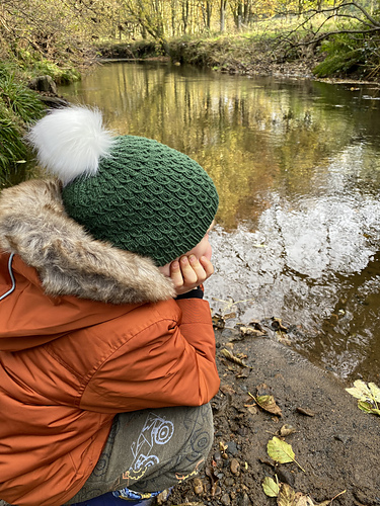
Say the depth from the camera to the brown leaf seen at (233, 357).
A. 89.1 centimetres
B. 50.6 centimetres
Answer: A
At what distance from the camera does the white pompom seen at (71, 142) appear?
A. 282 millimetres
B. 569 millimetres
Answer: B
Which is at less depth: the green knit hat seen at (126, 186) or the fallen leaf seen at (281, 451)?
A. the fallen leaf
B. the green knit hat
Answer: B
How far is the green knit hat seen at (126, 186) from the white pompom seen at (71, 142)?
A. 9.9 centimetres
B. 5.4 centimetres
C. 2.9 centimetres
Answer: A
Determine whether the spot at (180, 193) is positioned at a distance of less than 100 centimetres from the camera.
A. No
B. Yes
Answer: B
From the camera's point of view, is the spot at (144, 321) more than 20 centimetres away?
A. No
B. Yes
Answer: B
